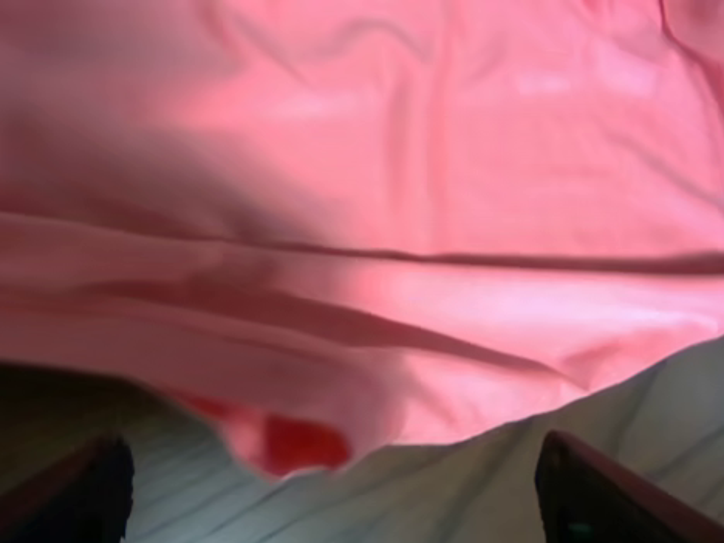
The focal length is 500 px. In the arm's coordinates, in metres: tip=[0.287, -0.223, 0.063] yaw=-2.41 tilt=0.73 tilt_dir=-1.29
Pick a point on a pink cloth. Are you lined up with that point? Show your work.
Pink cloth: pixel (364, 217)
Spot straight below the gripper: (249, 427)
Error right in the image ≈ 0.041 m
Error up in the image ≈ 0.073 m
Image right, in the arm's axes = (cos(yaw), sin(yaw)) = (cos(-2.41), sin(-2.41)) = (-0.744, -0.668)
Image up, in the arm's axes = (-sin(yaw), cos(yaw)) = (0.668, -0.744)
Move = error right · image right + error up · image up = 0.041 · (-0.744, -0.668) + 0.073 · (0.668, -0.744) = (0.018, -0.082) m
New position = tip + move = (0.287, -0.223) + (0.018, -0.082) = (0.305, -0.305) m
Distance to move = √(0.018² + (-0.082)²) = 0.084 m
Lined up (within 0.02 m)? 0.084 ≥ 0.02, so no
